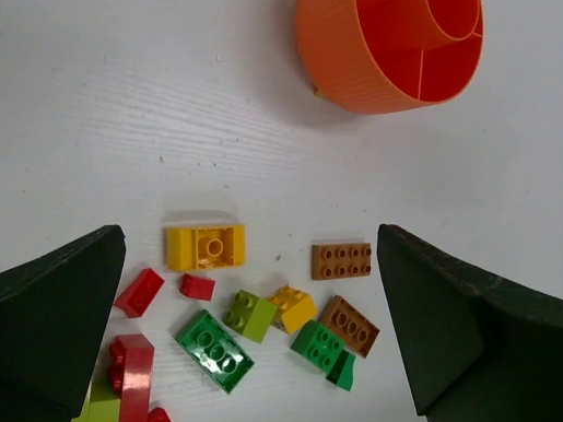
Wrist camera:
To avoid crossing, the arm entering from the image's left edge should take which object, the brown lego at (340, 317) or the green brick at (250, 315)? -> the green brick
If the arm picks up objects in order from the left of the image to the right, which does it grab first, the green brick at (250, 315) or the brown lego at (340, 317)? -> the green brick
